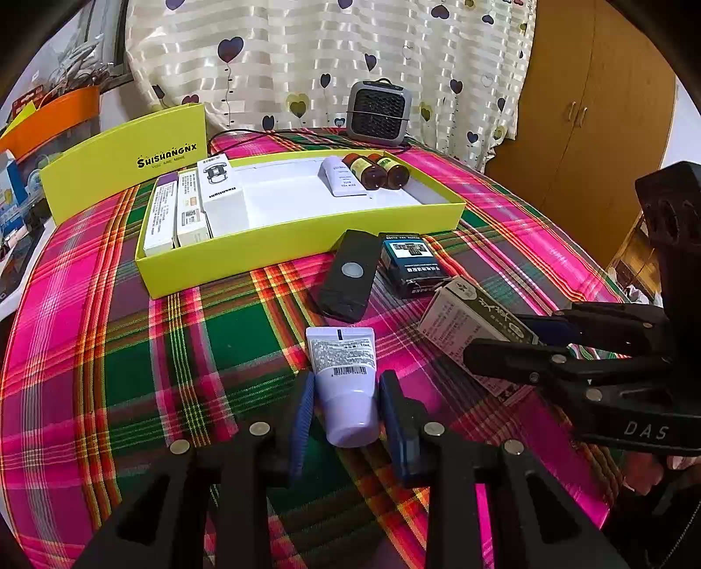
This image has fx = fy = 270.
How far from point column 316, row 206 is point column 322, row 408? (Unit: millimeters) Leave out the unit.
192
How far from point column 354, row 96 is point column 136, row 338? (Unit: millimeters) Leave out the unit.
522
How far from point column 355, row 299 is point column 506, row 330? (Unit: millimeters) Leave out the unit.
83
Distance of point column 506, row 330 from the lens? (Unit: millimeters) Leave out the unit.
120
Check whether point column 322, row 408 lies at a greater depth than point column 354, row 96. (yes/no)
No.
